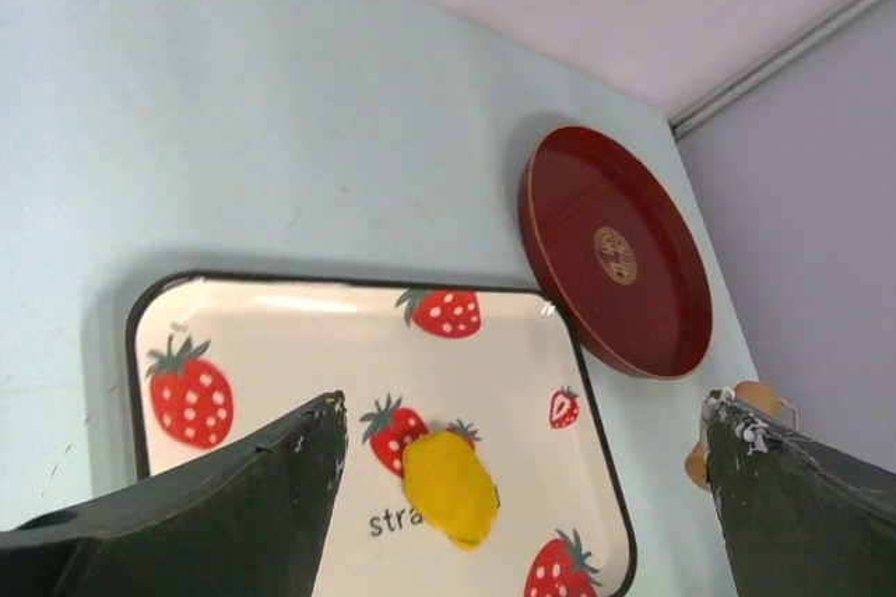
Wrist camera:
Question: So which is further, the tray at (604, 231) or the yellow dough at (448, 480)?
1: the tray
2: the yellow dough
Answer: 1: the tray

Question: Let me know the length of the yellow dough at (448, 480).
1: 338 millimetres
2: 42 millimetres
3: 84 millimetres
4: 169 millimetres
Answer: 3: 84 millimetres

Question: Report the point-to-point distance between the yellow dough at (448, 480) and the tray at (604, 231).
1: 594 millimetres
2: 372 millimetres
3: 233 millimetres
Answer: 2: 372 millimetres

